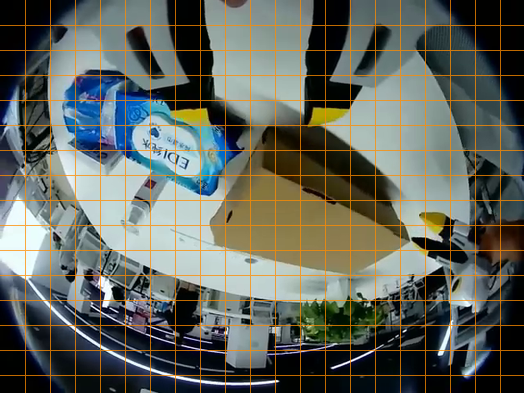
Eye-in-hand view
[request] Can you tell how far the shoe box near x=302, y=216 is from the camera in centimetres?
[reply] 17.5 centimetres from the camera.
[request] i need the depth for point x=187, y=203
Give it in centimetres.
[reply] 31.8 centimetres.
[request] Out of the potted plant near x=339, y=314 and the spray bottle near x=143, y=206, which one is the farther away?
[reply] The potted plant is further away.
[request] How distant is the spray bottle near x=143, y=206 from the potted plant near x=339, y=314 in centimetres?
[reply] I get 70.9 centimetres.
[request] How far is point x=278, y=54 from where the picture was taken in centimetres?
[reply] It's 13.1 centimetres away.
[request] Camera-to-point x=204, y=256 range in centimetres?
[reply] 50.9 centimetres from the camera.
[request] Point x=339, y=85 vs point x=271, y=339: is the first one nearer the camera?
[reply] Yes.
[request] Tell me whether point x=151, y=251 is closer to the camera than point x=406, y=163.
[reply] No.
